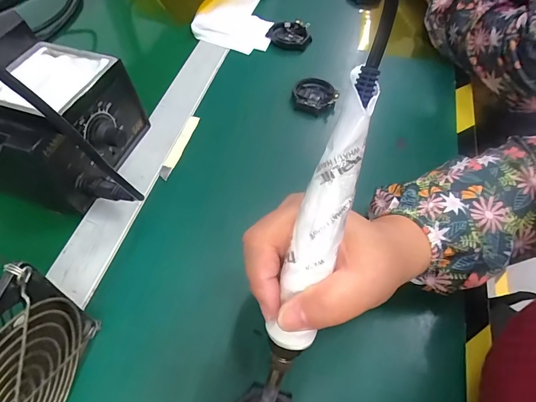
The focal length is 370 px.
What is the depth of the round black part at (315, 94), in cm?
42.3
